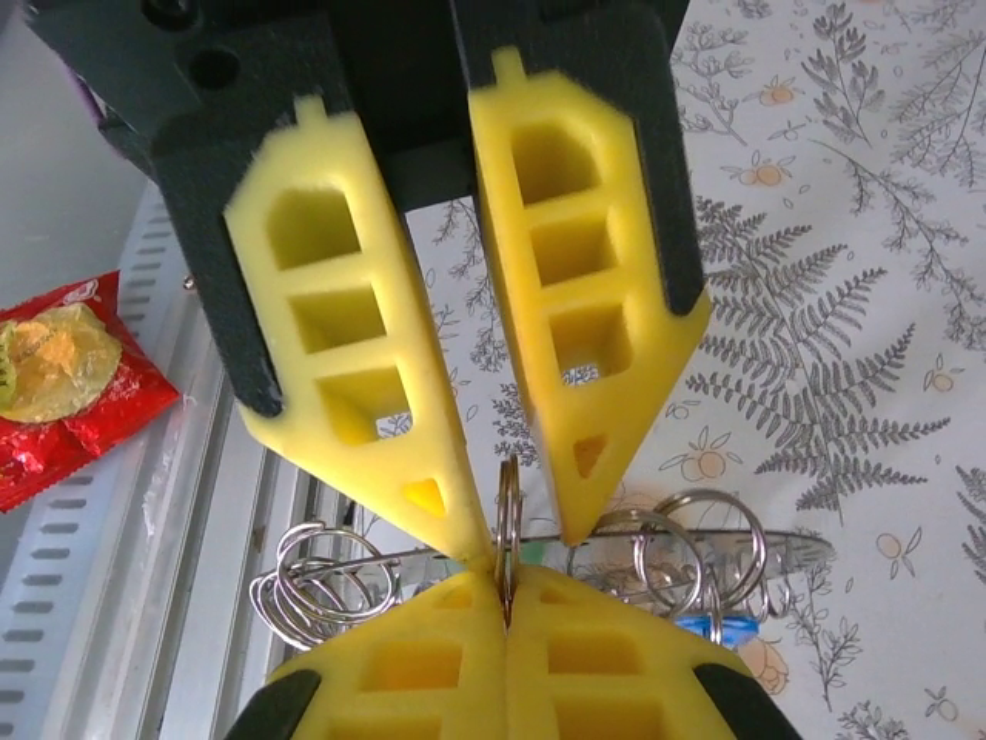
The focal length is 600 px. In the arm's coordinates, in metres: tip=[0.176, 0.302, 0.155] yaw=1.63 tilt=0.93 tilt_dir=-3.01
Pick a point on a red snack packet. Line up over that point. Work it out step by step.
Red snack packet: pixel (80, 389)
Spot straight below the gripper: (545, 647)
Gap right in the picture ≈ -0.198 m
Gap up in the picture ≈ 0.107 m
Picture right, in the arm's axes = (cos(yaw), sin(yaw)) = (cos(1.63), sin(1.63)) = (-0.059, 0.998)
Picture up, in the arm's axes = (-sin(yaw), cos(yaw)) = (-0.998, -0.059)
Move = gap right × picture right + gap up × picture up = -0.198 × (-0.059, 0.998) + 0.107 × (-0.998, -0.059) = (-0.095, -0.204) m
Goal = tip + move = (0.176, 0.302) + (-0.095, -0.204) = (0.081, 0.098) m
Length of the move = √((-0.095)² + (-0.204)²) = 0.225 m
Lined up to begin with (within 0.02 m)? 0.225 ≥ 0.02, so no
